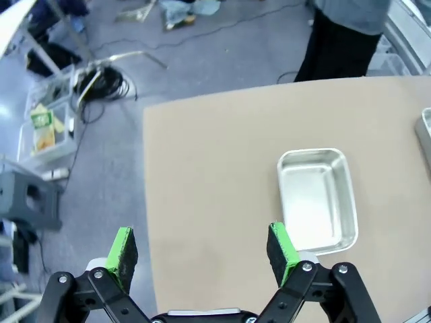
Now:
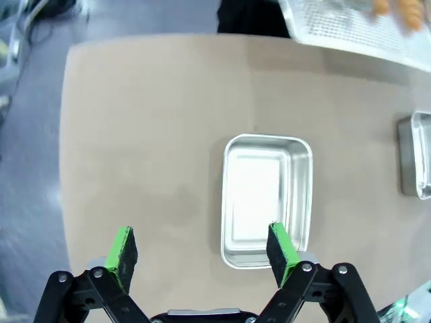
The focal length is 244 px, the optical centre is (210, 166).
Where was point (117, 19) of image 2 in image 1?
[162, 96]
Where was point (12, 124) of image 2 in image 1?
[72, 194]
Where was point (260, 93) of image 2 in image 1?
[297, 124]
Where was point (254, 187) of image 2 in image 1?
[306, 196]
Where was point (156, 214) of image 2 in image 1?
[229, 227]
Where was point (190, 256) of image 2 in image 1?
[261, 261]
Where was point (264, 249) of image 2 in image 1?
[323, 247]
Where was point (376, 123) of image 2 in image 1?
[395, 129]
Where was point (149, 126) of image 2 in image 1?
[217, 160]
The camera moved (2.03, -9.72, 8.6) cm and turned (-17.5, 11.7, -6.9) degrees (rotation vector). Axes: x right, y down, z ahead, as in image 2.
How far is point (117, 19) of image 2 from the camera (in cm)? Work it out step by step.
Match in image 1: (162, 96)
Lens distortion: too large to triangulate
Depth ≈ 122.5 cm
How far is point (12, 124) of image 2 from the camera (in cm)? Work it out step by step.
Match in image 1: (72, 194)
Lens distortion: too large to triangulate
Depth ≈ 115.6 cm
